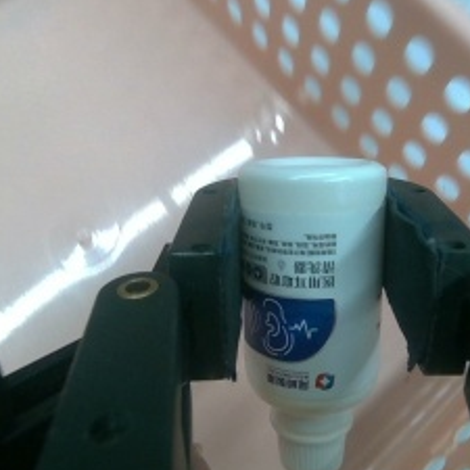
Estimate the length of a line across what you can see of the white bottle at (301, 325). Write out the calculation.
Physical size ≈ 2.7 cm
Edges: (245, 325), (379, 325)
Size in the image = 379 - 245 = 134 px
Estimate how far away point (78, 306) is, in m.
0.162
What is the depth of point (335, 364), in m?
0.089
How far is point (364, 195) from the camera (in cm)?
8.5
